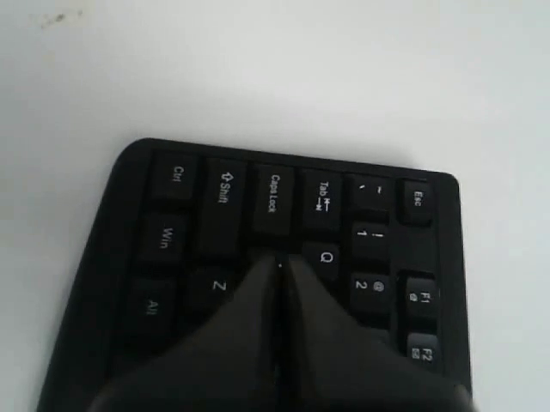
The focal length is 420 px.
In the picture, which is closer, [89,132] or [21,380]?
[21,380]

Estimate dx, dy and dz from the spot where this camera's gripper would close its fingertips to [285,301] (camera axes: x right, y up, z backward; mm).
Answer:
(1, 8, 23)

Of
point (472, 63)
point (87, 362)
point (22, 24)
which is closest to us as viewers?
point (87, 362)

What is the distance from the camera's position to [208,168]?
161 mm

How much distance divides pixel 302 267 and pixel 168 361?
5.0cm

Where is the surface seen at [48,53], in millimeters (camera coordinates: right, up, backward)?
(-99, 59, -188)

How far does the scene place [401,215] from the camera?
0.537ft

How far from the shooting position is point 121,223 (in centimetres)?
15.4

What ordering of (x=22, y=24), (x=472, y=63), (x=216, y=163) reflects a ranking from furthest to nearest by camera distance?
(x=472, y=63)
(x=22, y=24)
(x=216, y=163)

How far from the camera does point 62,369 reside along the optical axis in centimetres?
13.8

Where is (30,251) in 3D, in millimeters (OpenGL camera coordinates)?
(-91, -24, -160)

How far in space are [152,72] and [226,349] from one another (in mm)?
154

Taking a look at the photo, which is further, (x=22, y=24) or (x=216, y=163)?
(x=22, y=24)

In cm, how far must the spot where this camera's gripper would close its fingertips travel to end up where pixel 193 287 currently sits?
3.9

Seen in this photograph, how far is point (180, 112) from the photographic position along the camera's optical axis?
18.6 centimetres

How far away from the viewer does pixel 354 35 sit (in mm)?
213

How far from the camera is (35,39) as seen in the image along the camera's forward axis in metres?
0.189

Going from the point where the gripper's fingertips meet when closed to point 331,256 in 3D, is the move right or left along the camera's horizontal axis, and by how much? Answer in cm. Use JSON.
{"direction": "right", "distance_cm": 1.9}

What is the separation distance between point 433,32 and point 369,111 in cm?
6.2

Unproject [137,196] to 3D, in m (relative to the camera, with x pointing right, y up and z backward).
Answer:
(-0.051, -0.003, -0.158)

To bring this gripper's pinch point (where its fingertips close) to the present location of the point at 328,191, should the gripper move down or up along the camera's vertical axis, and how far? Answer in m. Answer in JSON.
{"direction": "up", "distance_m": 0.032}

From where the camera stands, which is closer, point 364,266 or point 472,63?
point 364,266

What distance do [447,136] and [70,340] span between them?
17.6 centimetres

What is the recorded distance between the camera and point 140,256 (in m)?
0.148

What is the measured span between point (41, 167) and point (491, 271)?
0.624ft

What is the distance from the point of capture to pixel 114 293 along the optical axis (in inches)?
5.74

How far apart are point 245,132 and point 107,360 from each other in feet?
0.337
